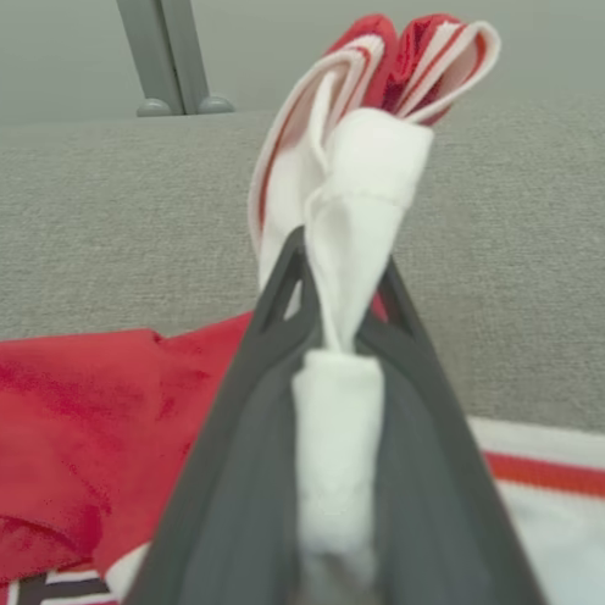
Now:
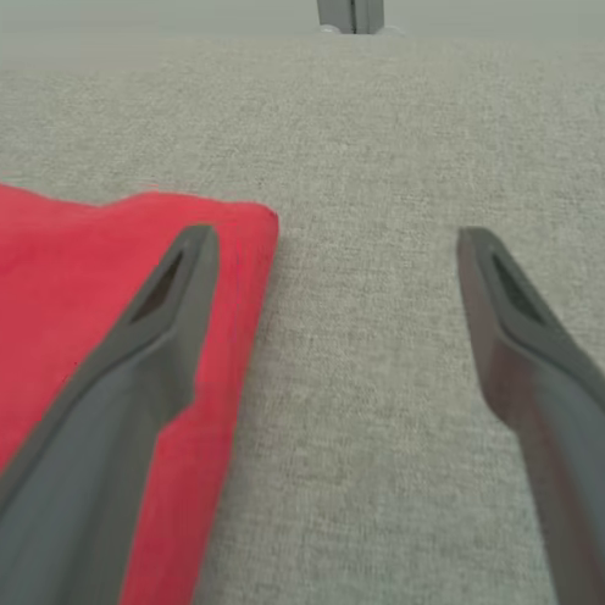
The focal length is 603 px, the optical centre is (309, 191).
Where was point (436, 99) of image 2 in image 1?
[198, 185]
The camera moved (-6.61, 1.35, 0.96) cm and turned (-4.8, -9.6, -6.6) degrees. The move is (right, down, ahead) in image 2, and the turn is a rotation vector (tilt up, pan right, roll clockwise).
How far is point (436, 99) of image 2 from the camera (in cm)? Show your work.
Match in image 1: (198, 185)
Lens distortion: small
Without the rotation = (198, 185) rotated by (4.8, 9.6, 6.6) degrees = (304, 128)
Disparity in x = 304 - 436 = -132 px
Pixels from centre = 304 - 309 = -5 px
Depth = (focal length * move right - pixels from centre * move ahead) / disparity = (603 * (-6.61) - (-5) * 0.96) / (-132) = (-3985.83 - (-4.8)) / (-132) = -3981.03 / (-132) = 30.2 cm
